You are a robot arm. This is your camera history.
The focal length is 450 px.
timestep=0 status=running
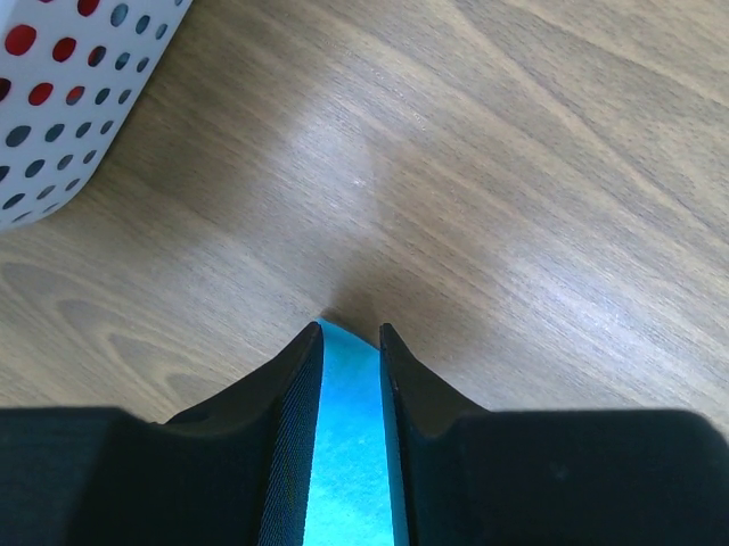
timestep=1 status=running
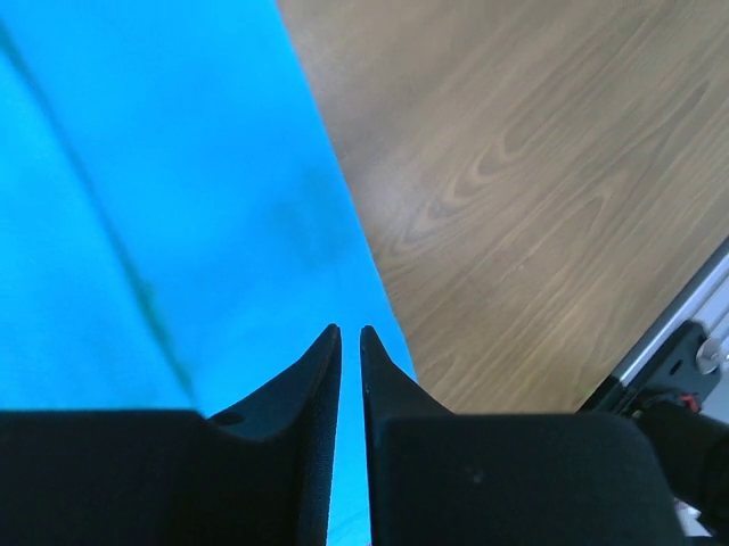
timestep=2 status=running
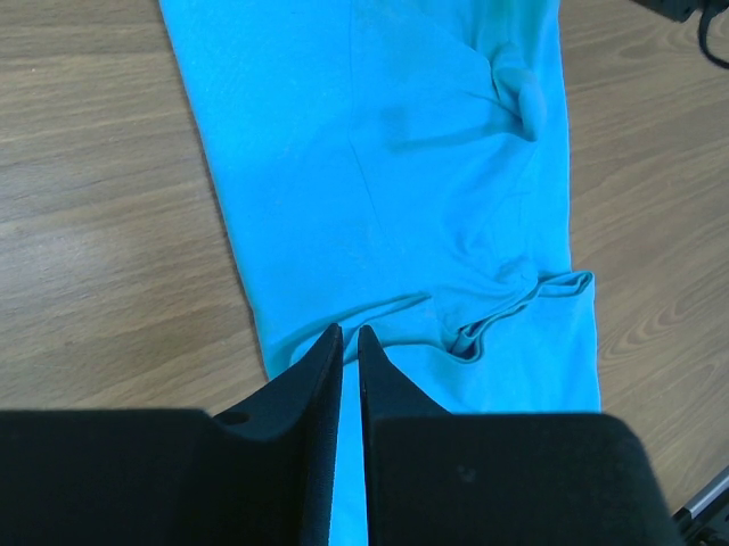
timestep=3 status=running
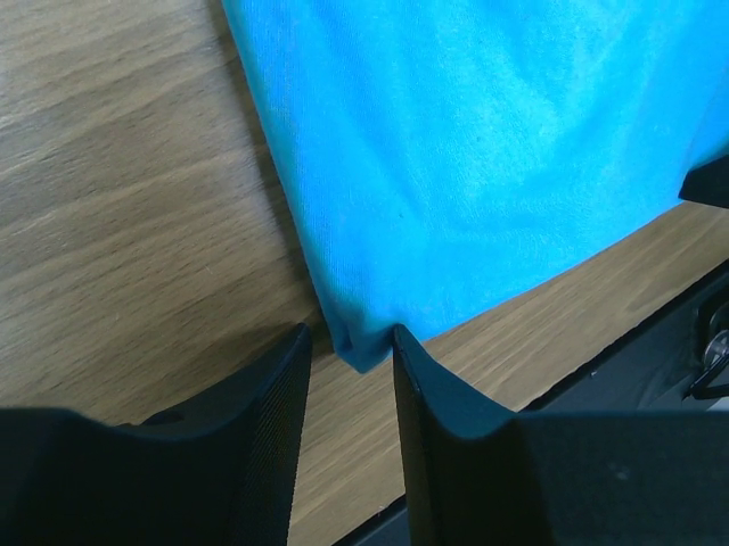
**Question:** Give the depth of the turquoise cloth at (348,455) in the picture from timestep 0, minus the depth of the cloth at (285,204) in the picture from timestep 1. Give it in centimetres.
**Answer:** -4.0 centimeters

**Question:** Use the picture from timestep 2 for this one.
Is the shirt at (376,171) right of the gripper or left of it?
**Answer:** right

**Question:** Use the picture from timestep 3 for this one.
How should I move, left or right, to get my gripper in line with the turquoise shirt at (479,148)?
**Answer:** right

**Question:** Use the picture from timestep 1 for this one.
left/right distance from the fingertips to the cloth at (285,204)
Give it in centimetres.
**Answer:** left: 3.2 centimeters

